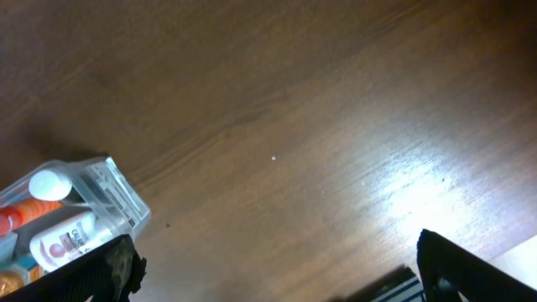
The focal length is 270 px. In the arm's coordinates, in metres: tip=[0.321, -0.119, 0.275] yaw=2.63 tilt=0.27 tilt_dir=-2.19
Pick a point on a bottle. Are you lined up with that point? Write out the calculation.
Bottle: pixel (18, 214)
Spot straight below the gripper: (261, 142)
Gap right in the image ≈ -0.274 m
Gap up in the image ≈ -0.071 m
Image right, in the arm's axes = (cos(yaw), sin(yaw)) = (cos(2.63), sin(2.63)) = (-0.872, 0.490)
Image up, in the arm's axes = (-sin(yaw), cos(yaw)) = (-0.490, -0.872)
Move = gap right × image right + gap up × image up = -0.274 × (-0.872, 0.490) + (-0.071) × (-0.490, -0.872) = (0.274, -0.072) m
Target = tip + move = (0.321, -0.119) + (0.274, -0.072) = (0.595, -0.191) m
Distance to move = √(0.274² + (-0.072)²) = 0.283 m
Lined up (within 0.02 m)? 0.283 ≥ 0.02, so no
